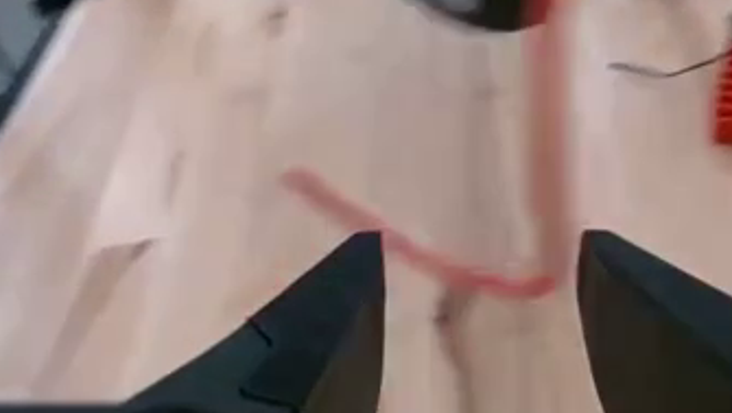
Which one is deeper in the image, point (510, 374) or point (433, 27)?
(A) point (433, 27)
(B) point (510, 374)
A
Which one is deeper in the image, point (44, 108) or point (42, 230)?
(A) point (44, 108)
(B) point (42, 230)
A
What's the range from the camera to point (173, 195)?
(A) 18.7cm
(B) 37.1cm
B
